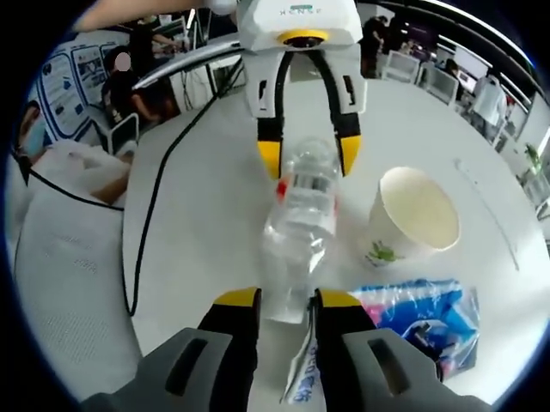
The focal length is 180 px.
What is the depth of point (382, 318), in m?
0.109
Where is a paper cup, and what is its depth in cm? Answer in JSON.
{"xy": [423, 227], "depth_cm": 11.6}
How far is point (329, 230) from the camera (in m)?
0.124
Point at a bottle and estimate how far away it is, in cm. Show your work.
Position in the image: (301, 225)
Edge pixels: (267, 220), (332, 240)
Size in pixels = √((332 - 267)² + (240 - 220)²) = 68 px
Real size ≈ 5.0 cm
Depth = focal length · real size / size in pixels = 180 · 5.0 / 68 = 13.2 cm
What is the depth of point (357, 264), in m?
0.156
